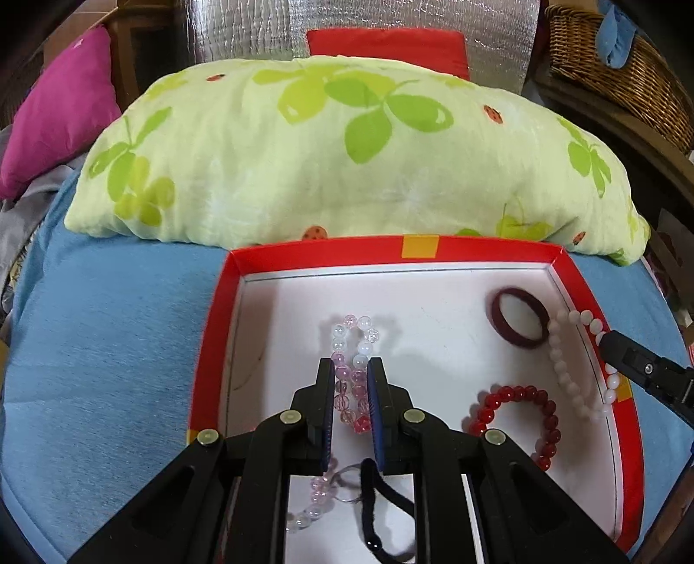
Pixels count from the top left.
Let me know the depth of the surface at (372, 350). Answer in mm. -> 145
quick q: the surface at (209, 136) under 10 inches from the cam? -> yep
